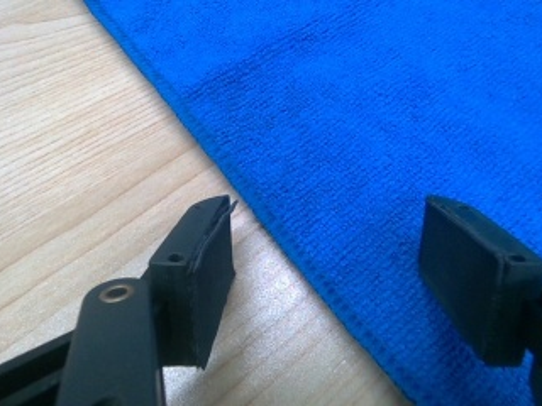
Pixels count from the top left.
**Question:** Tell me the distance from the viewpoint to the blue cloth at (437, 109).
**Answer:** 13.1 centimetres

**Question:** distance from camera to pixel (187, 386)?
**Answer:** 9.6 centimetres

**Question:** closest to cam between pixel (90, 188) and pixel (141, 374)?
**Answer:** pixel (141, 374)

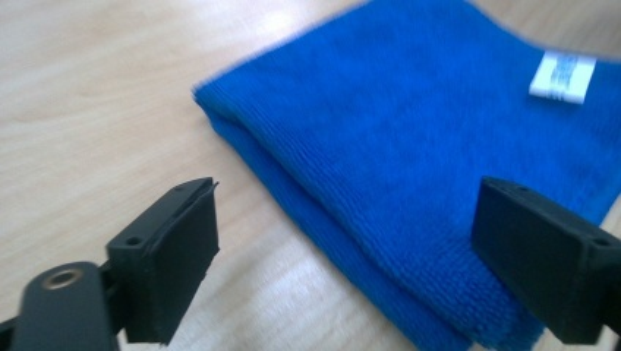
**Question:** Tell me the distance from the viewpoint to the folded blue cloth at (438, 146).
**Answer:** 12.7 centimetres

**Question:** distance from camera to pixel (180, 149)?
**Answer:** 14.7 centimetres

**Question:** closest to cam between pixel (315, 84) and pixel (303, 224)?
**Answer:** pixel (303, 224)

